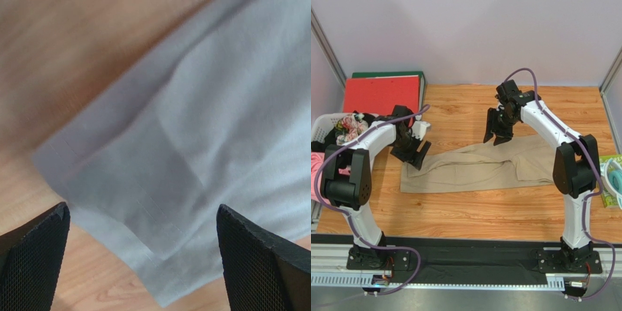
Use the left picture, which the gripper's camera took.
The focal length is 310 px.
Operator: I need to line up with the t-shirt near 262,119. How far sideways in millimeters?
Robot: Right 59 mm
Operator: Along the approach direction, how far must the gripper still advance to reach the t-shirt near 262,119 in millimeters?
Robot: Roughly 35 mm
